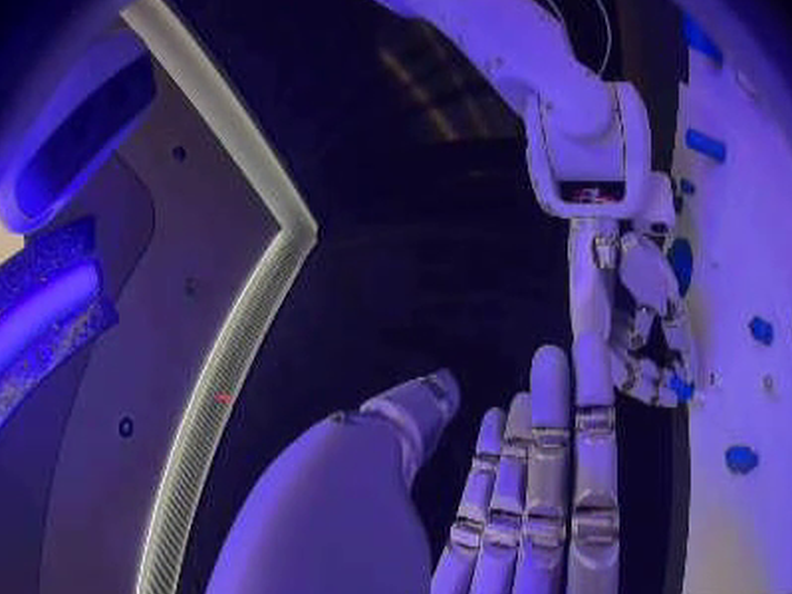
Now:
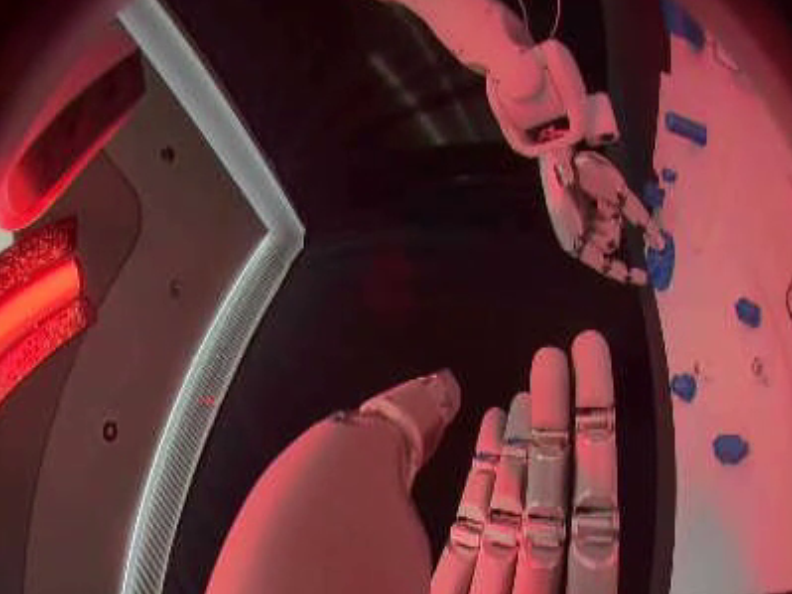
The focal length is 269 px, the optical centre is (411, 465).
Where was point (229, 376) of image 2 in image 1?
[243, 373]
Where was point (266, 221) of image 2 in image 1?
[279, 218]
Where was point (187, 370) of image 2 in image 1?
[202, 367]
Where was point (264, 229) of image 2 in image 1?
[278, 226]
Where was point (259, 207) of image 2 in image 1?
[271, 205]
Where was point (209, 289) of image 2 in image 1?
[223, 286]
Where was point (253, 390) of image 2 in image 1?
[267, 387]
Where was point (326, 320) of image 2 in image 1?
[340, 318]
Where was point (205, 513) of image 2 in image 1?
[220, 508]
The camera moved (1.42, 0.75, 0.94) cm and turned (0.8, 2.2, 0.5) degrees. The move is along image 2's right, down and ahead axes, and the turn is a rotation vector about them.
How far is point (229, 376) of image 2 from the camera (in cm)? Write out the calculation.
Match in image 1: (243, 373)
Lens distortion: too large to triangulate
Estimated depth ≈ 116.5 cm
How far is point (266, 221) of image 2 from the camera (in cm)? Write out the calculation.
Match in image 1: (279, 218)
Lens distortion: too large to triangulate
Estimated depth ≈ 136.8 cm
